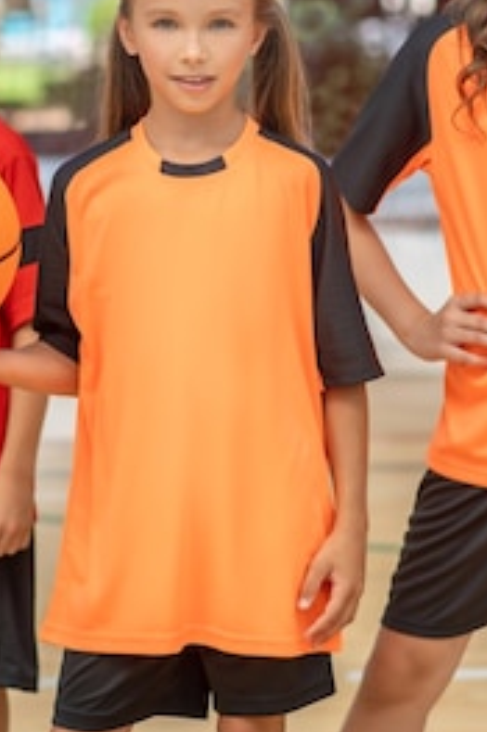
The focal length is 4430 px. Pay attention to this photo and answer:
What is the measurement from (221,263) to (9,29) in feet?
54.4

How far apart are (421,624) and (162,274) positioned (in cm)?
60

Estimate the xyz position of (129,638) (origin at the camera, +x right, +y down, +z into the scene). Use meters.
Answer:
(-0.11, 0.26, 4.22)

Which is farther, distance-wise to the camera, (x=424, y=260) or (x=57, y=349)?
(x=424, y=260)

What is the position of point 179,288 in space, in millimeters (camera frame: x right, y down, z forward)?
(-61, -74, 4212)

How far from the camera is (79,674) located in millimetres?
4273

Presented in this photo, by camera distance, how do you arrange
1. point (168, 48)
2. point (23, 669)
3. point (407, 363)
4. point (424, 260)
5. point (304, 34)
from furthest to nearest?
point (304, 34)
point (424, 260)
point (407, 363)
point (23, 669)
point (168, 48)

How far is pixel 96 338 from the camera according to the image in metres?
4.29

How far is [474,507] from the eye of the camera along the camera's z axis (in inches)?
180

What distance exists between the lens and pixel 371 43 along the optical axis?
19252mm

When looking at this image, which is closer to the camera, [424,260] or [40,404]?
[40,404]

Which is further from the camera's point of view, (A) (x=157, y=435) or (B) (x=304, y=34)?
(B) (x=304, y=34)

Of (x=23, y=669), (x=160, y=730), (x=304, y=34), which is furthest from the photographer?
(x=304, y=34)

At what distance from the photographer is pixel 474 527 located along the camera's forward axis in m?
4.58

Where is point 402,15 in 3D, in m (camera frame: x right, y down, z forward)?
(0.71, -1.56, 19.73)

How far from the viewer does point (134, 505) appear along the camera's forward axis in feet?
13.9

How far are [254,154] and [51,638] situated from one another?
507 mm

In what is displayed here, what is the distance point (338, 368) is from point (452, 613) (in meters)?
0.44

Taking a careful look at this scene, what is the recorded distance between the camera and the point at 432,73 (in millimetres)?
4575

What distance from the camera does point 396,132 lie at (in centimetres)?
462

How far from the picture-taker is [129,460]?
4.24m

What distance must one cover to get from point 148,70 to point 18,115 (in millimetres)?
16051

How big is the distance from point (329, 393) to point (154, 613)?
0.29m
